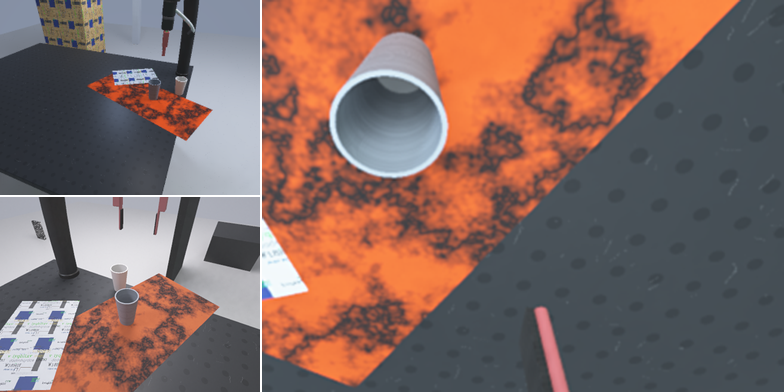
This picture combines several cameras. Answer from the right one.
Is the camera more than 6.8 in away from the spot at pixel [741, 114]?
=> yes
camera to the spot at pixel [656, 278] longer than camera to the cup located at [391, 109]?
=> yes
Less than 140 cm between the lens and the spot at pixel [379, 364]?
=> yes
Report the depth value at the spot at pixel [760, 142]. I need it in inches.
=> 17.6 in
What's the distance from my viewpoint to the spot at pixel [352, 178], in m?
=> 0.411 m
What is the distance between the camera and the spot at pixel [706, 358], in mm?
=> 618 mm
